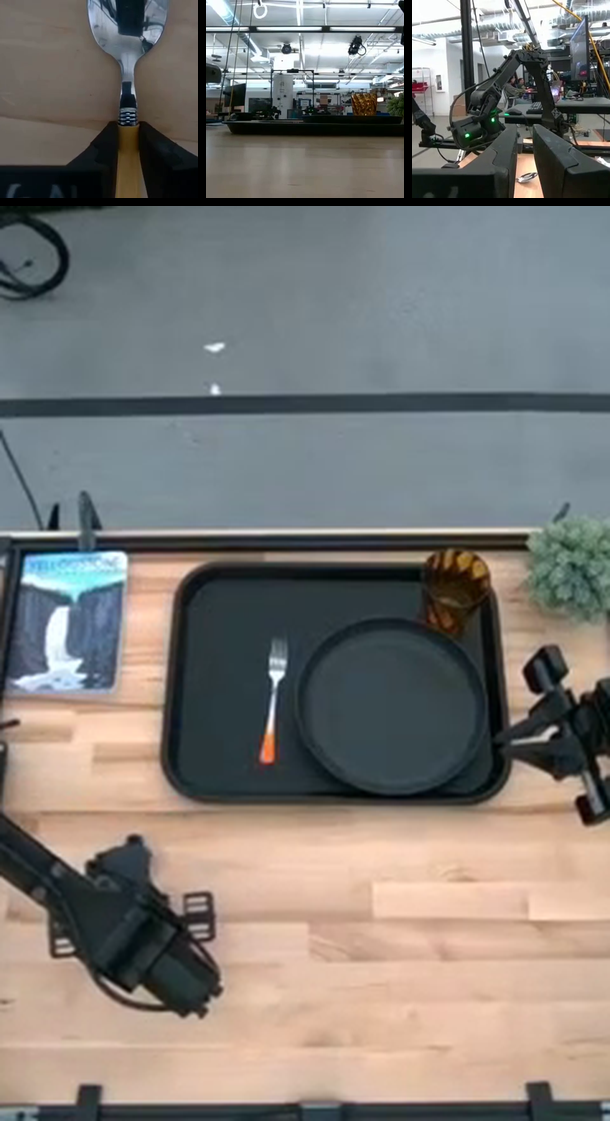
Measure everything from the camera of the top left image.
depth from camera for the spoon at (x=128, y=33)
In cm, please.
8.9cm

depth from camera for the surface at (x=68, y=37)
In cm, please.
9.4cm

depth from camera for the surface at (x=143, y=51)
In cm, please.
9.0cm

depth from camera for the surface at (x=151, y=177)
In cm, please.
7.5cm

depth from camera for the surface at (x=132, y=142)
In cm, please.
9.4cm

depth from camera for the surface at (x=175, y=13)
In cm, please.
8.8cm

